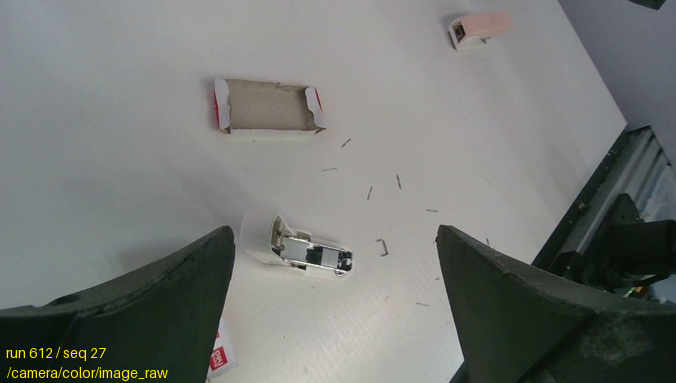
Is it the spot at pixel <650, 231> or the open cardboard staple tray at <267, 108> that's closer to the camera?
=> The open cardboard staple tray at <267, 108>
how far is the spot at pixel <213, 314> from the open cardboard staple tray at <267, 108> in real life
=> 17.3 cm
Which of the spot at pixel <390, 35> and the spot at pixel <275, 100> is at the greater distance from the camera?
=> The spot at pixel <390, 35>
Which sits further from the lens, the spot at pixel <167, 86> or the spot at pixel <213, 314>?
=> The spot at pixel <167, 86>
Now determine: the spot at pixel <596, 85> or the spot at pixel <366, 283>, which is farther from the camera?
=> The spot at pixel <596, 85>
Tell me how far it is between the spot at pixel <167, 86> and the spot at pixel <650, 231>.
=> 51.0 cm
